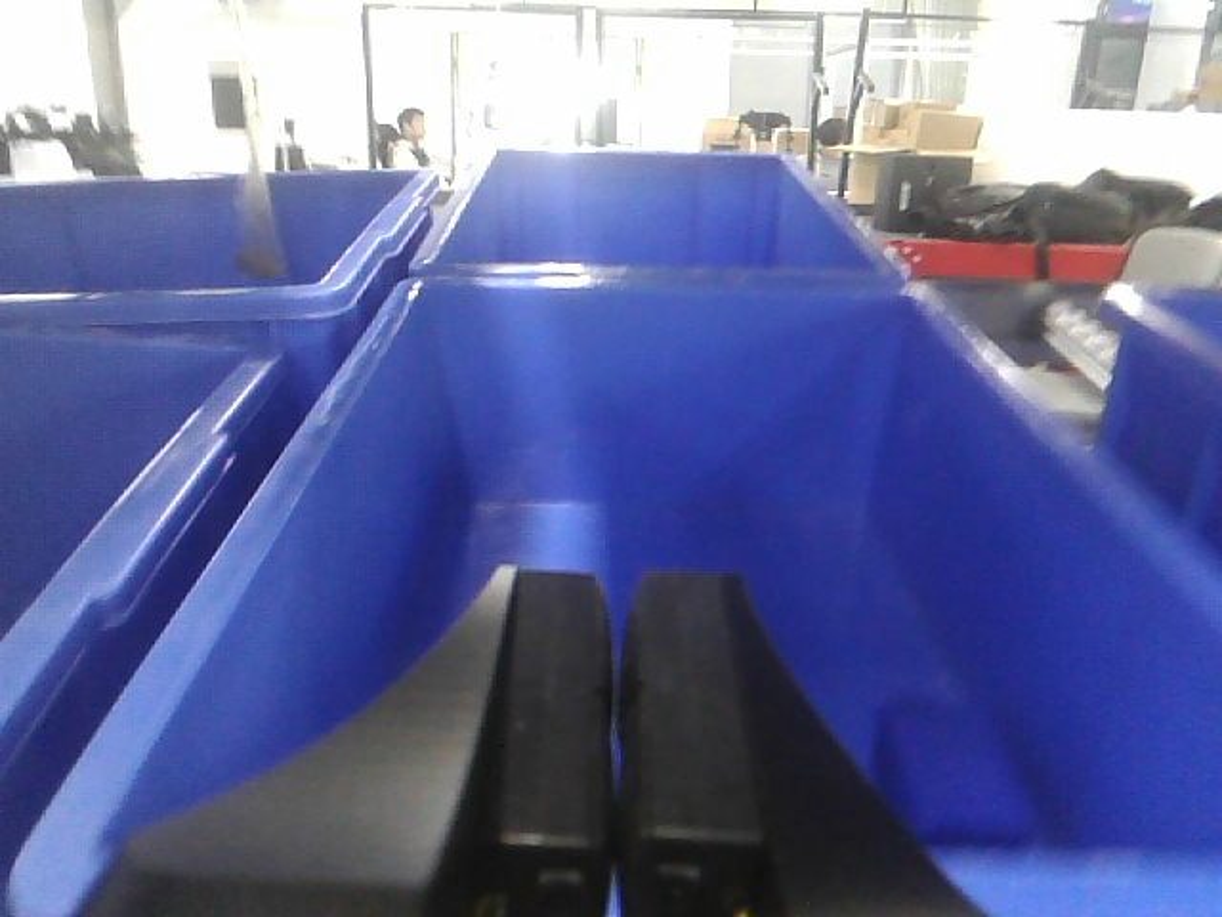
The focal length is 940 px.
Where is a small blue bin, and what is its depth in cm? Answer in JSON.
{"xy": [753, 218], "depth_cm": 105.7}
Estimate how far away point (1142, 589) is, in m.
0.347
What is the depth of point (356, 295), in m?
0.548
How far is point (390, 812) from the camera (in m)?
0.066
